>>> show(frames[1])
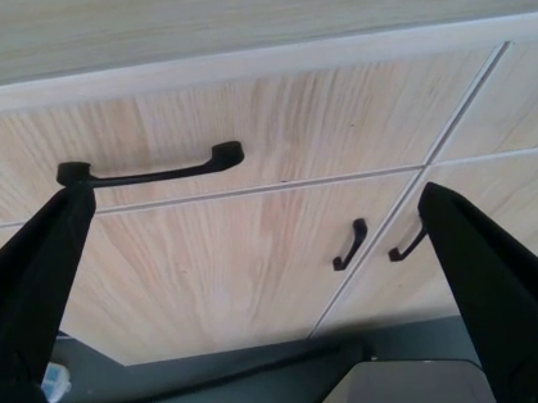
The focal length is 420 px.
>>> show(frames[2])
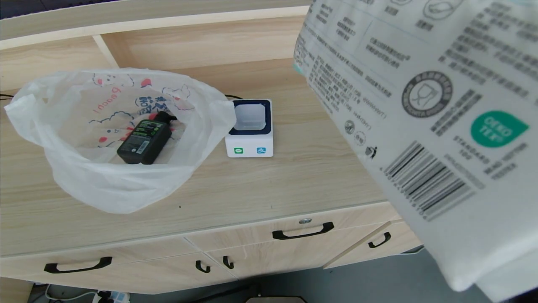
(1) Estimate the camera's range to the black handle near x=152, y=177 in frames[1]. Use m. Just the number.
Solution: 0.286
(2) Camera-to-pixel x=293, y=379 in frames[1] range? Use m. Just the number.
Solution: 0.987
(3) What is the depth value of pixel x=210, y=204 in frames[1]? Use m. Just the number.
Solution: 0.369
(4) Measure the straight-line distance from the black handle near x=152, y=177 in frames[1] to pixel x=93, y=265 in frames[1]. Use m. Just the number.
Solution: 0.197
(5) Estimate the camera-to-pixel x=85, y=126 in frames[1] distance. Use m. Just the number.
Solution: 0.253
